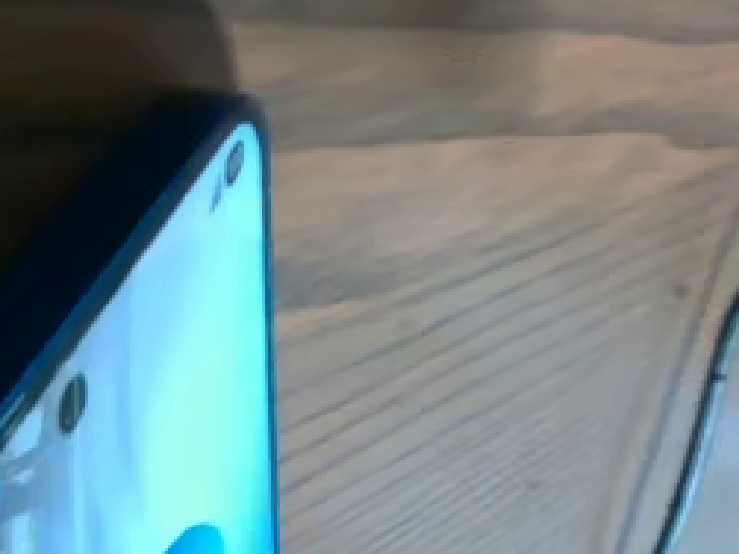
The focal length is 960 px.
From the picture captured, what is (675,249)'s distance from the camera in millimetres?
182

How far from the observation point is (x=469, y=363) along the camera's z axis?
0.14 metres

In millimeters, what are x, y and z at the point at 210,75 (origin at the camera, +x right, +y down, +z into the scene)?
(-14, -18, 86)

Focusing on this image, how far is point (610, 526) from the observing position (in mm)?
232

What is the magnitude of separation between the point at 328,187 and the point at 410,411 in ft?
0.15

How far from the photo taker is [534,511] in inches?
7.55

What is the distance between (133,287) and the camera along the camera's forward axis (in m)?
0.08

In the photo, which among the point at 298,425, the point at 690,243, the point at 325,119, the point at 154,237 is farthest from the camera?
the point at 690,243

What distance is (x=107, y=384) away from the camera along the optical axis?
3.05 inches

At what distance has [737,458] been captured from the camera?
0.957 ft

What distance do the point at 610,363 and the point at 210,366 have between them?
0.11 metres

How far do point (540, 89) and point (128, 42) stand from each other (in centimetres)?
6.2

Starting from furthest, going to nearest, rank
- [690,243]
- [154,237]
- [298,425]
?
[690,243] > [298,425] > [154,237]

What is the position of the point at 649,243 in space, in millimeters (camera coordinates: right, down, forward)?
(51, -6, 172)

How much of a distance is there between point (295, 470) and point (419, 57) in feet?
0.18

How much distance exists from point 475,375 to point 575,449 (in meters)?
0.05

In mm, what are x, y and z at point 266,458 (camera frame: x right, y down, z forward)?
(-11, 19, 106)

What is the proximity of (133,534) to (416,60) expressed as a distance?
56 millimetres

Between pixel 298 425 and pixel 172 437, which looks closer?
pixel 172 437

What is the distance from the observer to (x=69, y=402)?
0.242ft

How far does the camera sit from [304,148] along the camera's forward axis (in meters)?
0.10

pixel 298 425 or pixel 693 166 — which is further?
pixel 693 166

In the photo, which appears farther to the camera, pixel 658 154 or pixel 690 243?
pixel 690 243
